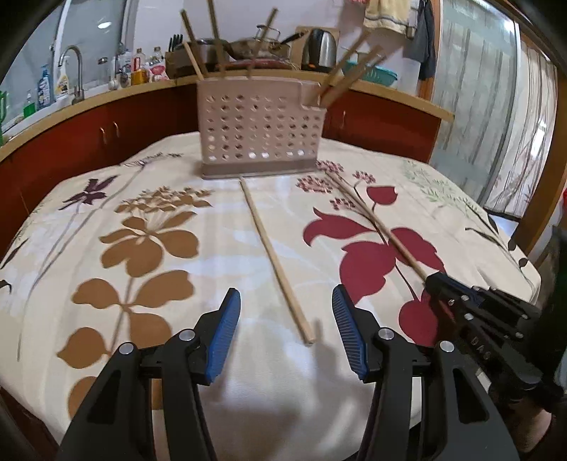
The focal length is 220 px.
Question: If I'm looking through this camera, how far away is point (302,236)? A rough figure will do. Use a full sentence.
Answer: In this image, the depth of point (302,236) is roughly 22 centimeters.

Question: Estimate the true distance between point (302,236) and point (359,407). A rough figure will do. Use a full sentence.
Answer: In the real scene, point (302,236) and point (359,407) are separated by 16 centimeters, point to point.

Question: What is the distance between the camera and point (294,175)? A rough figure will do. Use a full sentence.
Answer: In camera coordinates, point (294,175) has a depth of 32 centimeters.

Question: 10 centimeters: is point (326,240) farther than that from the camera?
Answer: Yes

